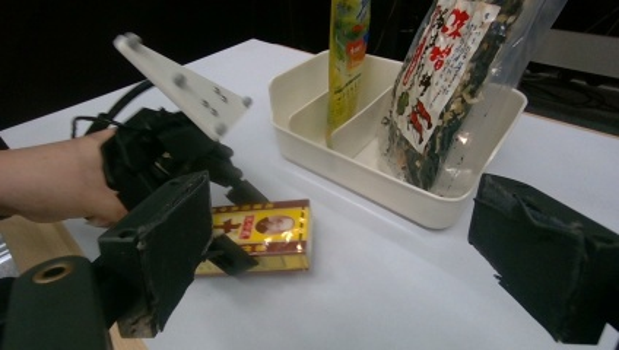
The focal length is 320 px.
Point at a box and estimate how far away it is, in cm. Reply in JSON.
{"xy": [267, 228], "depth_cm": 25.7}
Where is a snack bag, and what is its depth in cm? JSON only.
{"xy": [478, 40], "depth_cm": 22.7}
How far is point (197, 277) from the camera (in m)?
0.271
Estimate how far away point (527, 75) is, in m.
1.839
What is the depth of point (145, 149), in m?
0.204
